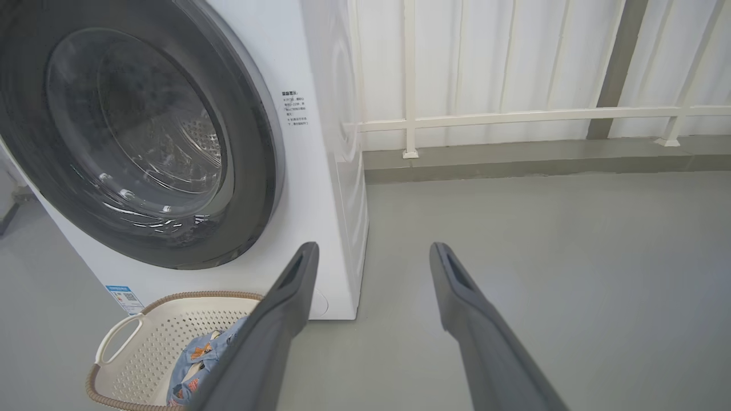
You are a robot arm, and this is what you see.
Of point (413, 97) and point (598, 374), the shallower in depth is point (598, 374).
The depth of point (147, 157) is 19 inches.
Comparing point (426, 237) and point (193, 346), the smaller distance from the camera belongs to point (193, 346).
